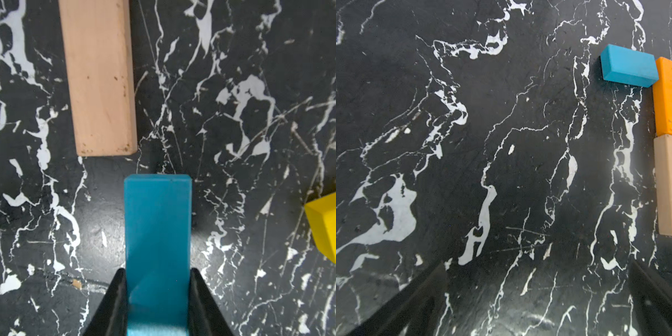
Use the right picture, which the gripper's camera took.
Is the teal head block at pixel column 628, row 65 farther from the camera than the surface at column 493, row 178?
yes
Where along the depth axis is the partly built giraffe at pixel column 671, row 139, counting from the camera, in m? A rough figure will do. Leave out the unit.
0.16
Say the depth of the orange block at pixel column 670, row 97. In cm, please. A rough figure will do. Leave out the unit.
17
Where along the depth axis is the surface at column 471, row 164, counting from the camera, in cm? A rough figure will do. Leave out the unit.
15
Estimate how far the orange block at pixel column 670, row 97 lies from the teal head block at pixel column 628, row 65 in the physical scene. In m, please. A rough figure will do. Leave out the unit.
0.06
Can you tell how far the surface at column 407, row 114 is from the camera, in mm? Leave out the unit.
149
